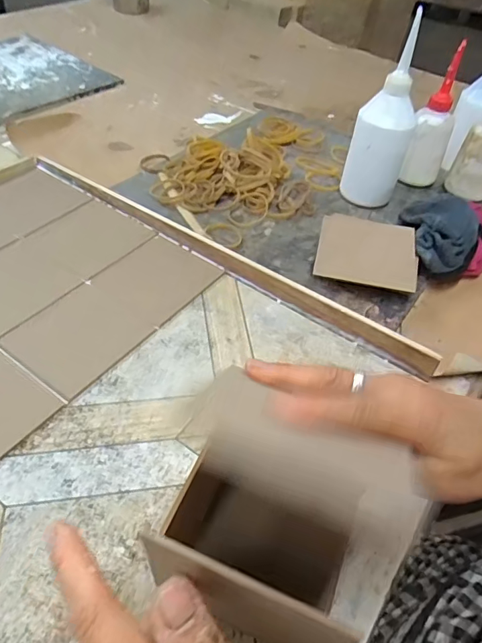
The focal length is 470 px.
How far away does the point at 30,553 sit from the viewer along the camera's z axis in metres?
0.312

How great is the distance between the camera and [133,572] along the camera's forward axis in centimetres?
30.8

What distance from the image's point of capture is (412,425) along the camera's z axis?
237 mm

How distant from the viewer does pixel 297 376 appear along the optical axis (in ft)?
0.869

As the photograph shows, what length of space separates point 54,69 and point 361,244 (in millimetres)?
689

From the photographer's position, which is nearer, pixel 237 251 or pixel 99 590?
pixel 99 590

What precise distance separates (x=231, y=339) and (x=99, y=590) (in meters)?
0.294

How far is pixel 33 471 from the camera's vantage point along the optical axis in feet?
1.145

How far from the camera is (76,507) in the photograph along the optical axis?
0.334 metres

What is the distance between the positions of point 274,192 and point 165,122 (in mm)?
273

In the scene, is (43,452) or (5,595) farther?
(43,452)

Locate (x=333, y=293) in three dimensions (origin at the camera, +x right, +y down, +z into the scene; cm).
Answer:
(9.9, -3.0, 50.4)

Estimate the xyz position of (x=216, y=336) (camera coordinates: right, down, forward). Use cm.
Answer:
(-2.4, 1.5, 45.2)

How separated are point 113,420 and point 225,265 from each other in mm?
214

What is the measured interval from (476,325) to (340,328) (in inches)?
6.04

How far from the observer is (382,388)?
0.839 ft

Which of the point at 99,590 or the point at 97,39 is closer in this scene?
the point at 99,590

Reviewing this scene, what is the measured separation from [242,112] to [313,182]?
24.8 centimetres

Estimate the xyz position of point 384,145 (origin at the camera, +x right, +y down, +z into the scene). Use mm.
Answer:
(176, -215, 571)

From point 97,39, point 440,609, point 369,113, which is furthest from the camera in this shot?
point 97,39

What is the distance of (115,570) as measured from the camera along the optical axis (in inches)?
12.17

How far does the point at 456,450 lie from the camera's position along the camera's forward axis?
0.239m

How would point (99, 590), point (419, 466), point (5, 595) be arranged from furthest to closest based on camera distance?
point (5, 595) → point (419, 466) → point (99, 590)
